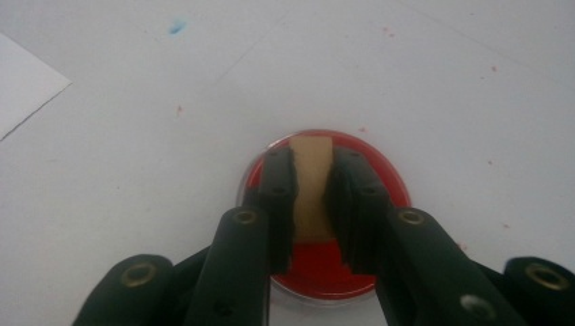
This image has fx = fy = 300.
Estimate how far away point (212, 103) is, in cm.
16.3
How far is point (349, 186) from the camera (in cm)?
8.4
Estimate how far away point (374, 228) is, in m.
0.078
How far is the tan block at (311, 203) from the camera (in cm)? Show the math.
Actual span ~ 3.6 cm
Endpoints: (311, 136), (312, 242)
Span in pixels = sqrt((312 - 311)**2 + (242 - 136)**2) = 106 px
Distance = focal length * actual span / span in pixels = 300 * 3.6 / 106 = 10.2 cm
